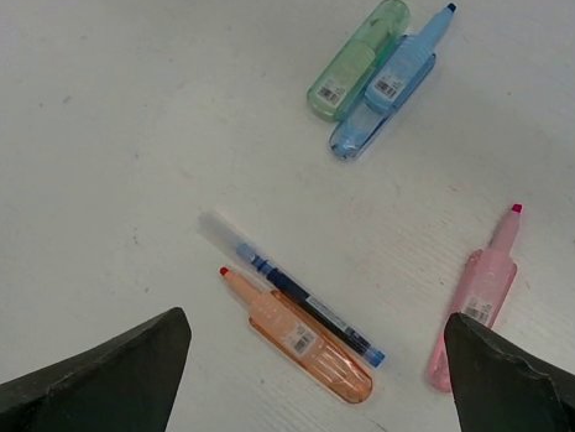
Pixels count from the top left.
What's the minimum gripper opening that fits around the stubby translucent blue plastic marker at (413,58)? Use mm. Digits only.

24

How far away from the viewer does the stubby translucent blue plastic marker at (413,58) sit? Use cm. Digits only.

28.9

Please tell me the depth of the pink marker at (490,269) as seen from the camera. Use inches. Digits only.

10.8

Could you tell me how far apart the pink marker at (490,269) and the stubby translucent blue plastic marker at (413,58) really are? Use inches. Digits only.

5.3

